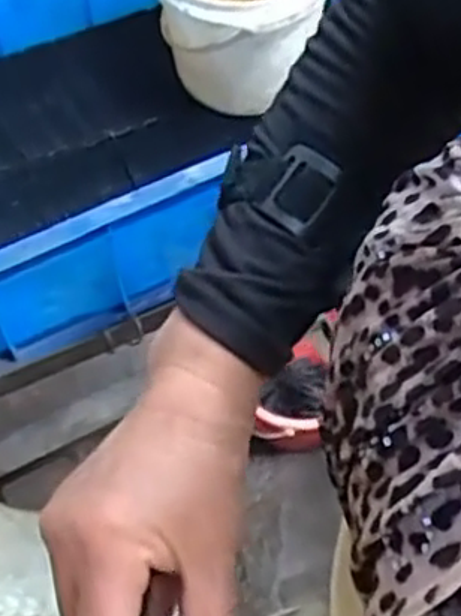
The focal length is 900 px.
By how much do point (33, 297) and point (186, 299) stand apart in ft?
1.05

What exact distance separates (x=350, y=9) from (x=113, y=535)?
0.24 metres

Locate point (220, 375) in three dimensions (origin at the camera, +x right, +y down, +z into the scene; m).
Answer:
(-0.004, 0.027, 0.366)

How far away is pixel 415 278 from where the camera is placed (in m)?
0.27

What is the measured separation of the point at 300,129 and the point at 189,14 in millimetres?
383

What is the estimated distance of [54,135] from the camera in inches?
33.85

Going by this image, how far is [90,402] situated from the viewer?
1.18 meters

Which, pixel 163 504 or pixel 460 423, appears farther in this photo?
pixel 163 504

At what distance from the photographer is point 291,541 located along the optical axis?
128.9 cm

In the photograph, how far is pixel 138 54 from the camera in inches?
35.43

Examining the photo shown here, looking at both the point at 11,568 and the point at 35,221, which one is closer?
the point at 11,568

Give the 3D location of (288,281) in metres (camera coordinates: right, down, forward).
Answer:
(0.024, -0.011, 0.372)

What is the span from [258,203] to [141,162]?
19.21 inches

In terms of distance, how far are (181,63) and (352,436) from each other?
618mm

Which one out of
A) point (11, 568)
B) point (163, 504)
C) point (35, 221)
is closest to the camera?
point (163, 504)

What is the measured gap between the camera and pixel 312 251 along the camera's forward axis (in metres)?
0.38

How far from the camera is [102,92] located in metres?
0.89

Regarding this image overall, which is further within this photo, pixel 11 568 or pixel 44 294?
pixel 44 294

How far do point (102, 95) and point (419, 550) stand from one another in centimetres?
71.7

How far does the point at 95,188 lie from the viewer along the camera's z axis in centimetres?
83.3

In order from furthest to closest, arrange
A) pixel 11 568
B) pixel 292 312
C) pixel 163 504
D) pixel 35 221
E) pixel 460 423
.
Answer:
pixel 35 221
pixel 11 568
pixel 292 312
pixel 163 504
pixel 460 423

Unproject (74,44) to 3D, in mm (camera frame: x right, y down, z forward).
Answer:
(-161, -272, 911)

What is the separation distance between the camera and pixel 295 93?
390 mm
